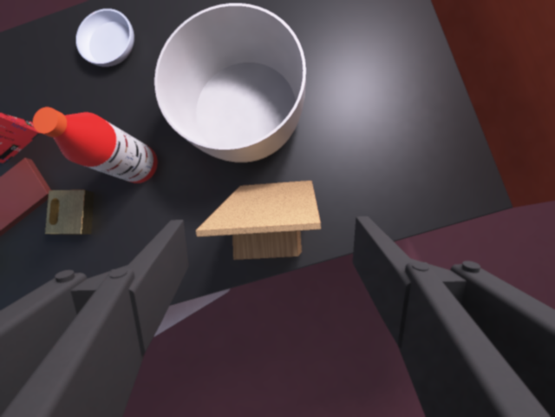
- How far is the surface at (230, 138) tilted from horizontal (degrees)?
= 0
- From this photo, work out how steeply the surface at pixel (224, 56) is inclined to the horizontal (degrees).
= 77
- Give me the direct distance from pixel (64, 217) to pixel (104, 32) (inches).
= 13
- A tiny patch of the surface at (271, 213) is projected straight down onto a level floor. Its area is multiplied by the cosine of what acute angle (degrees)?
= 69
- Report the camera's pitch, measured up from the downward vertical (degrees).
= 8
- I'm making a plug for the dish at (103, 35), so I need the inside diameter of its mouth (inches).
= 4
